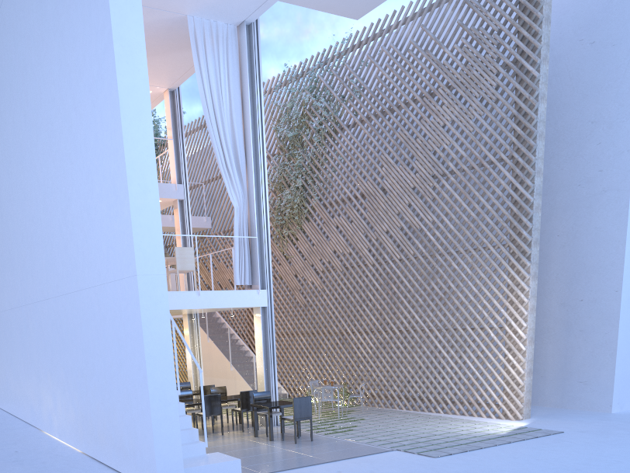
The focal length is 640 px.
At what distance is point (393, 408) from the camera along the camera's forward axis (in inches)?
300

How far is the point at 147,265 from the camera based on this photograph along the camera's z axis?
162 inches

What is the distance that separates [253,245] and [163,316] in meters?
2.74

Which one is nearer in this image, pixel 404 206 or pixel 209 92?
pixel 209 92

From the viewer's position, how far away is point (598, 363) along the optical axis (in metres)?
6.83

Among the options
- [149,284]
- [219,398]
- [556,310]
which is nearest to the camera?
[149,284]

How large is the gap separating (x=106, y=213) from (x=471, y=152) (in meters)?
4.01

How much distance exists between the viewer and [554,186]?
758cm

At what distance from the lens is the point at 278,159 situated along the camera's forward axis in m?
9.50

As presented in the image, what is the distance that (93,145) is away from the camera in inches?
183

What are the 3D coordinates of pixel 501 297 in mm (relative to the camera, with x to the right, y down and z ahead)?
(1842, 590, 6655)

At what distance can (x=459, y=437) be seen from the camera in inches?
216

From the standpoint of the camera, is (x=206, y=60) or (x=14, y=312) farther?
(x=14, y=312)

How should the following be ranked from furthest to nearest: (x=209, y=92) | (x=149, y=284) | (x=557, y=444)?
(x=209, y=92), (x=557, y=444), (x=149, y=284)

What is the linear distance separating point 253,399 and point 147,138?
2798 mm

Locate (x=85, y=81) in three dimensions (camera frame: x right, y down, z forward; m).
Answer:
(-1.47, -0.92, 4.71)

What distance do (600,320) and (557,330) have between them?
51cm

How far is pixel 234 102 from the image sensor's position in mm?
6944

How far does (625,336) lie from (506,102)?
99.7 inches

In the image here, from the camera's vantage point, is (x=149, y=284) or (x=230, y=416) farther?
(x=230, y=416)

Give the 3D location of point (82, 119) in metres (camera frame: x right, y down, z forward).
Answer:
(-1.56, -0.73, 4.82)

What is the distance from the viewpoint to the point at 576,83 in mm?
7542

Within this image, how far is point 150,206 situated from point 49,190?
6.44ft
